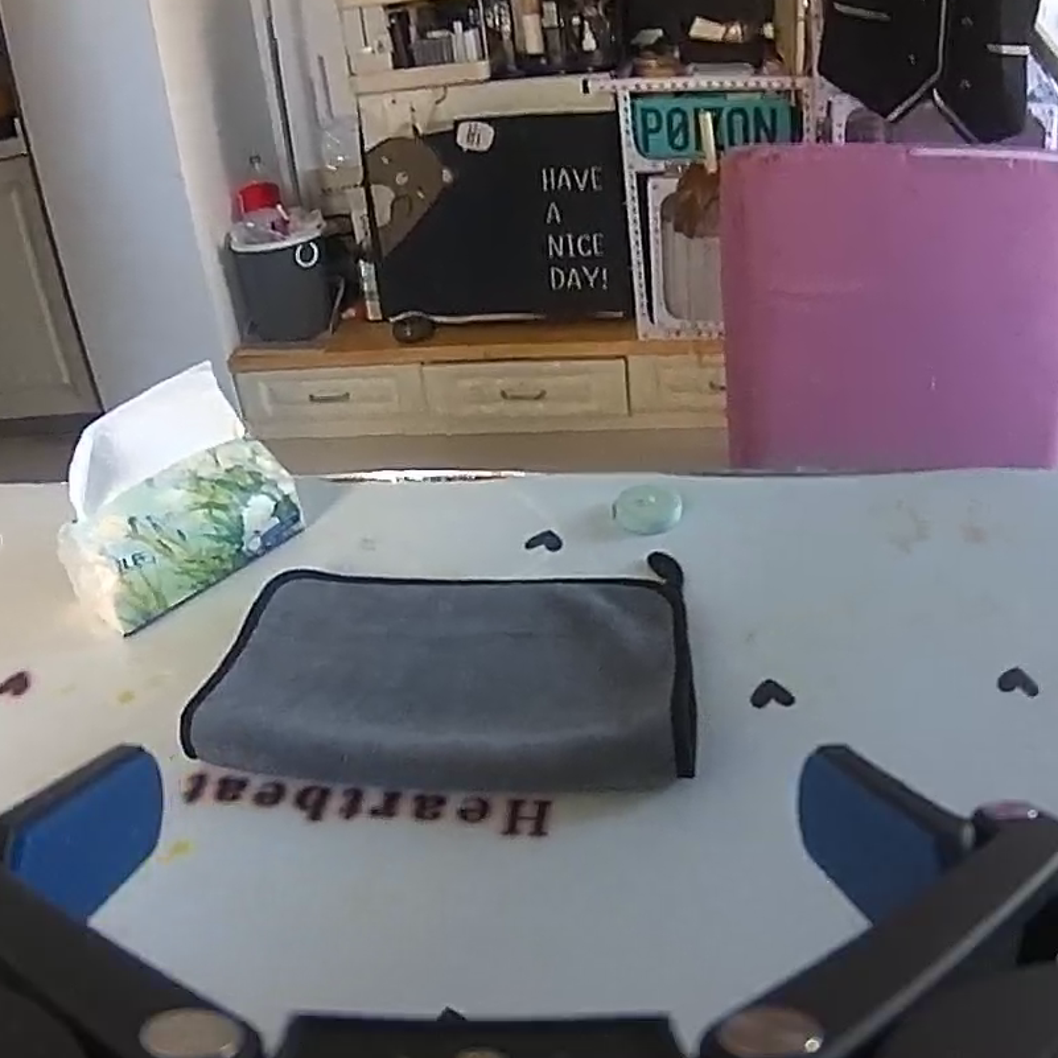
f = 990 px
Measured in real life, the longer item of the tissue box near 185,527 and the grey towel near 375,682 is the grey towel.
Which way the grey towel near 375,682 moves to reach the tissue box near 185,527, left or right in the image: left.
